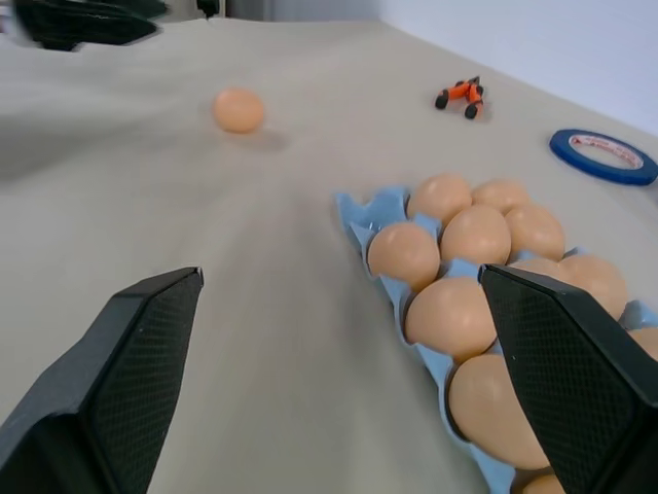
Seen from the camera, pixel (439, 112) lies at a depth of five hundred eight millimetres.
The scene depth at pixel (147, 402) is sixty-nine millimetres.
With pixel (504, 298) set to zero depth, pixel (335, 255) sits at one hundred eighty-seven millimetres.
Relative to the camera, pixel (215, 119) is deeper than pixel (525, 209) by one hundred ten millimetres.
The image puts pixel (188, 175) at a depth of three hundred twenty-seven millimetres.
